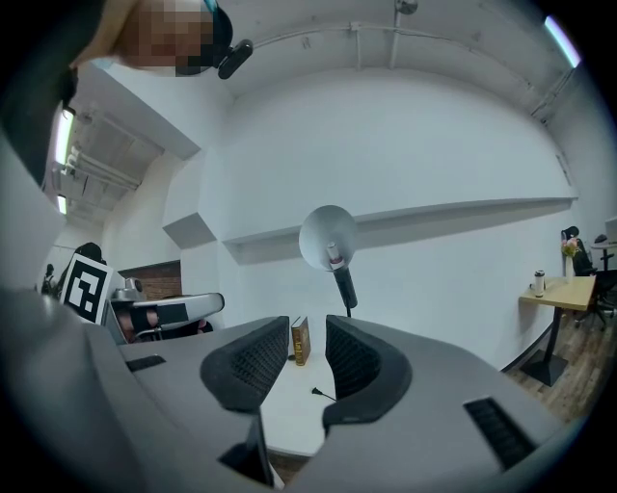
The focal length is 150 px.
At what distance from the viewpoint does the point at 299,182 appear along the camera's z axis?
76.2 centimetres

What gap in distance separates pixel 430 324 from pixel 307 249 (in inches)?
34.94

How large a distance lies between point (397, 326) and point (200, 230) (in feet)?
4.19

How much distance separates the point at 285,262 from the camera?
2.877 feet

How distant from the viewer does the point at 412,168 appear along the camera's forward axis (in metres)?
0.64

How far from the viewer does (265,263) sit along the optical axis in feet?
2.97

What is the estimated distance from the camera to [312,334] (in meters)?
0.78

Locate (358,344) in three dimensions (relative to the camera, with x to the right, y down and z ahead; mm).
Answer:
(28, 55, 69)

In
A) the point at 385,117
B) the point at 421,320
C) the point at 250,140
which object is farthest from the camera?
the point at 250,140

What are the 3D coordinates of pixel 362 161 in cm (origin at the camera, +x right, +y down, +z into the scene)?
(29.4, -45.3, 70.5)

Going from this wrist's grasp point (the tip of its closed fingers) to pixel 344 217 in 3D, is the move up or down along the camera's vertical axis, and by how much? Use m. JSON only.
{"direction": "up", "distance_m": 0.118}

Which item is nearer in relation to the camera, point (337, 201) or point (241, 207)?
point (337, 201)

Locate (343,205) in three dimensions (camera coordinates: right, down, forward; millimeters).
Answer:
(175, -191, 692)

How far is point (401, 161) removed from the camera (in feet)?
2.16

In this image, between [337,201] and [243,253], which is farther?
[243,253]

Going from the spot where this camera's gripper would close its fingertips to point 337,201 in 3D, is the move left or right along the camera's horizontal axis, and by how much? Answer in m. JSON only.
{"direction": "right", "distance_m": 0.156}

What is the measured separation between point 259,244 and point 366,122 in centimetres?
105.8

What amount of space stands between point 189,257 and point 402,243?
1.35 m

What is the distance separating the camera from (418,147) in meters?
0.65

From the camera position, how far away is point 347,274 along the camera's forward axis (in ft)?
1.29

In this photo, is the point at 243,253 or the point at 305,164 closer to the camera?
the point at 305,164

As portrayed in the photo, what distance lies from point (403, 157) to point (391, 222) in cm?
38.2

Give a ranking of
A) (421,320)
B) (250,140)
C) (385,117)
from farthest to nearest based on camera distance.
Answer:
(250,140)
(385,117)
(421,320)

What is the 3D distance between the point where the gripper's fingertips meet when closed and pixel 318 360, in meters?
0.79

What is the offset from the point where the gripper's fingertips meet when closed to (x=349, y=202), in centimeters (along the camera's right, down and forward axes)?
(21.1, -25.9, 58.2)

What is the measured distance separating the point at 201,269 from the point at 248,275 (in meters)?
0.30

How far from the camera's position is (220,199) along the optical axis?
33.52 inches
